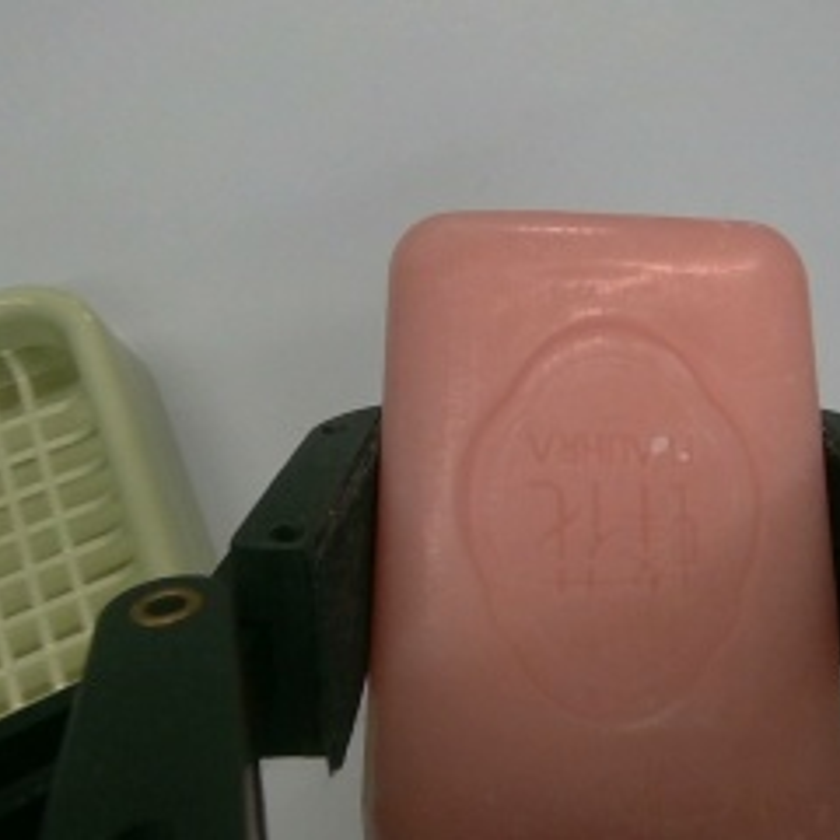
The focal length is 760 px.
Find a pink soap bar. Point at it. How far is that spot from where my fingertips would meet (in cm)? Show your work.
Where the fingertips would meet: at (576, 470), depth ≈ 11.4 cm
Pink soap bar: at (607, 652), depth ≈ 7.3 cm
Ahead = object depth - fingertip depth = 7.3 - 11.4 = -4.1 cm
Right of the fingertips ≈ 0.0 cm
Down from the fingertips ≈ 1.5 cm
Straight-line distance = sqrt(ahead^2 + right^2 + down^2) = sqrt((-4.1)^2 + 0.0^2 + 1.5^2) = 4.4 cm
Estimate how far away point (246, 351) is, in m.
0.216
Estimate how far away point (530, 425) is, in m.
0.077
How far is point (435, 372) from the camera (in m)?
0.080
